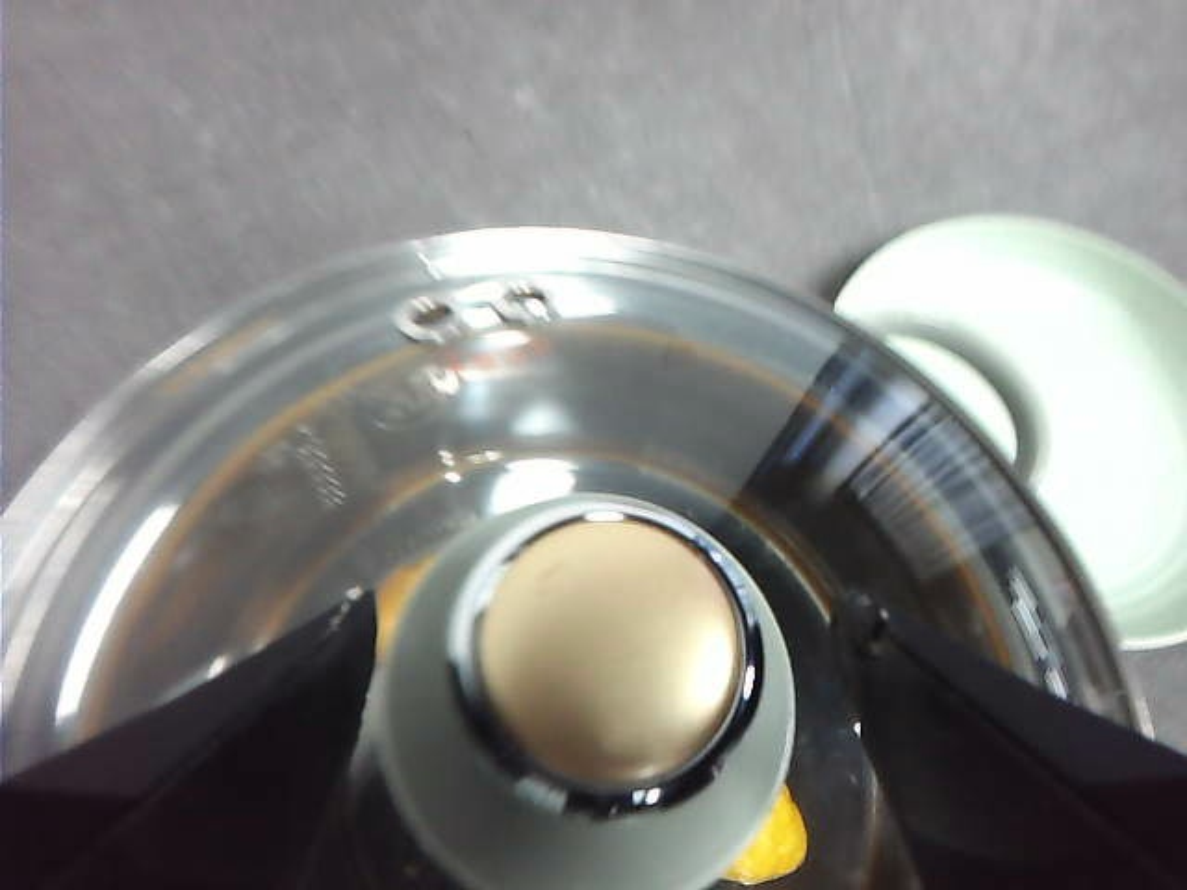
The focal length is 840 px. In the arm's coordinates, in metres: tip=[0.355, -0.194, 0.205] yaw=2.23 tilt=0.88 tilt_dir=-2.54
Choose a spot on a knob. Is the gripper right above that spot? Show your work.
Knob: pixel (603, 657)
Where the gripper would land: (606, 616)
Offset right in the image ≈ -0.001 m
Offset up in the image ≈ -0.008 m
Image right, in the arm's axes = (cos(yaw), sin(yaw)) = (cos(2.23), sin(2.23)) = (-0.612, 0.790)
Image up, in the arm's axes = (-sin(yaw), cos(yaw)) = (-0.790, -0.612)
Move = offset right * image right + offset up * image up = -0.001 * (-0.612, 0.790) + (-0.008) * (-0.790, -0.612) = (0.007, 0.004) m
New position = tip + move = (0.355, -0.194) + (0.007, 0.004) = (0.362, -0.190) m
Distance to move = sqrt(0.007^2 + 0.004^2) = 0.008 m
Lined up (within 0.02 m)? 0.008 < 0.02, so yes
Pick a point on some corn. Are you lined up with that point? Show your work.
Corn: pixel (778, 855)
Where the gripper would land: (606, 616)
Offset right in the image ≈ 0.051 m
Offset up in the image ≈ -0.026 m
Image right, in the arm's axes = (cos(yaw), sin(yaw)) = (cos(2.23), sin(2.23)) = (-0.612, 0.790)
Image up, in the arm's axes = (-sin(yaw), cos(yaw)) = (-0.790, -0.612)
Move = offset right * image right + offset up * image up = 0.051 * (-0.612, 0.790) + (-0.026) * (-0.790, -0.612) = (-0.011, 0.056) m
New position = tip + move = (0.355, -0.194) + (-0.011, 0.056) = (0.344, -0.138) m
Distance to move = sqrt((-0.011)^2 + 0.056^2) = 0.057 m
Lined up (within 0.02 m)? 0.057 >= 0.02, so no
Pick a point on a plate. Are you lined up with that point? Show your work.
Plate: pixel (1058, 410)
Where the gripper would land: (606, 616)
Offset right in the image ≈ 0.213 m
Offset up in the image ≈ 0.157 m
Image right, in the arm's axes = (cos(yaw), sin(yaw)) = (cos(2.23), sin(2.23)) = (-0.612, 0.790)
Image up, in the arm's axes = (-sin(yaw), cos(yaw)) = (-0.790, -0.612)
Move = offset right * image right + offset up * image up = 0.213 * (-0.612, 0.790) + 0.157 * (-0.790, -0.612) = (-0.254, 0.072) m
New position = tip + move = (0.355, -0.194) + (-0.254, 0.072) = (0.101, -0.122) m
Distance to move = sqrt((-0.254)^2 + 0.072^2) = 0.264 m
Lined up (within 0.02 m)? 0.264 >= 0.02, so no
